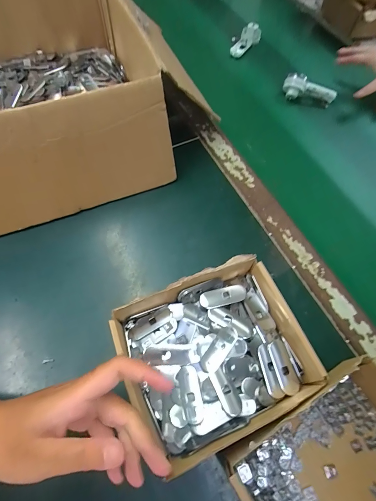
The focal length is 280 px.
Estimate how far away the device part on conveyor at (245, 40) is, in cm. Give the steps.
Opposite edges: (230, 54), (259, 27)
Real size: about 8.3 cm
Size in the image = sqrt((259 - 230)^2 + (54 - 27)^2) = 40 px
Depth = focal length * real size / size in the image = 280 * 8.3 / 40 = 58.1 cm
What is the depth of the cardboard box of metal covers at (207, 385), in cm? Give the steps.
Opposite edges: (131, 404), (291, 311)
Real size: about 18.6 cm
Size in the image = sqrt((291 - 131)^2 + (404 - 311)^2) = 185 px
Depth = focal length * real size / size in the image = 280 * 18.6 / 185 = 28.2 cm
